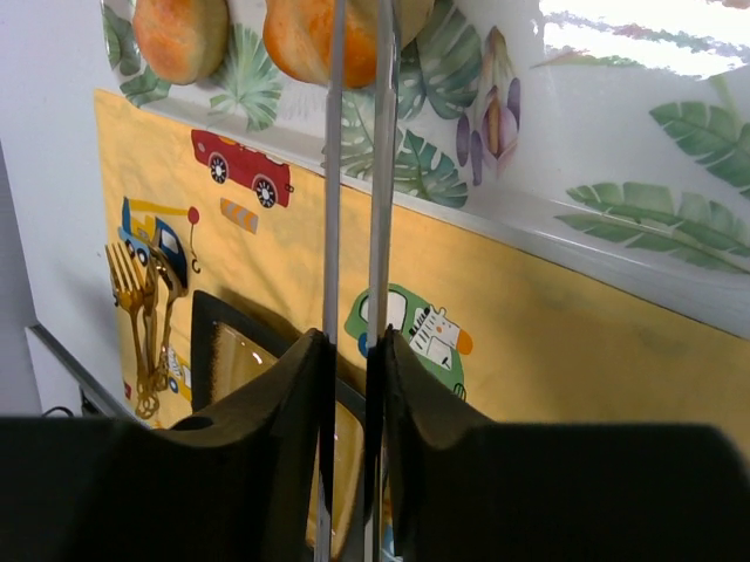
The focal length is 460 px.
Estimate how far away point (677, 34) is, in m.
0.153
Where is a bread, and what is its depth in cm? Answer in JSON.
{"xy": [181, 34], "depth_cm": 25.7}
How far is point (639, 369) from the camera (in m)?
0.194
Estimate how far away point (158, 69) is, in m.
0.279
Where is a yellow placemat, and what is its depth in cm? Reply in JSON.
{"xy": [543, 342], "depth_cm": 21.7}
